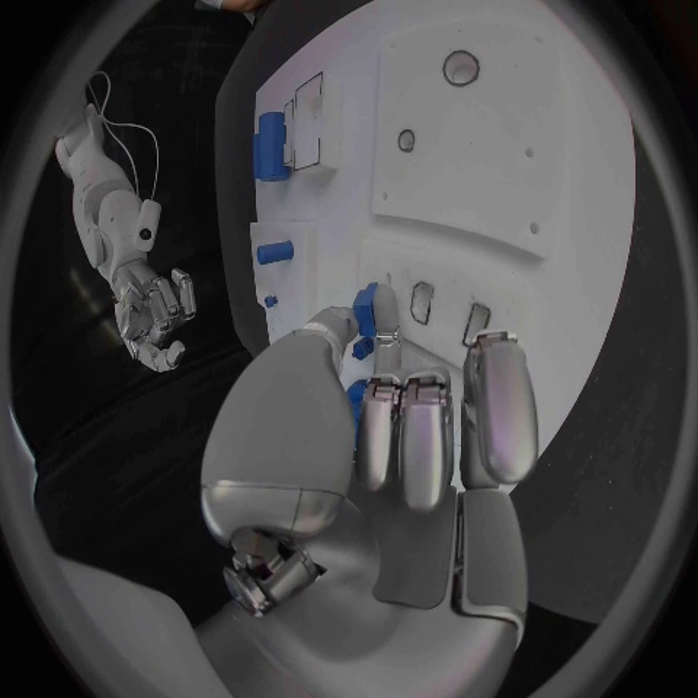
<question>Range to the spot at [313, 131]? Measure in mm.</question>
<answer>106 mm</answer>
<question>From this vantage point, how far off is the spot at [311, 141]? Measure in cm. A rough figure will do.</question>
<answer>11 cm</answer>
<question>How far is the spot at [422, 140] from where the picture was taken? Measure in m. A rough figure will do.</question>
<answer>0.08 m</answer>
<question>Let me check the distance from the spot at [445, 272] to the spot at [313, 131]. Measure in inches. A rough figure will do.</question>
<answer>5 in</answer>
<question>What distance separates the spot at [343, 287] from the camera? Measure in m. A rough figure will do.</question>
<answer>0.15 m</answer>
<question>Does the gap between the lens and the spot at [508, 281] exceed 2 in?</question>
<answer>yes</answer>
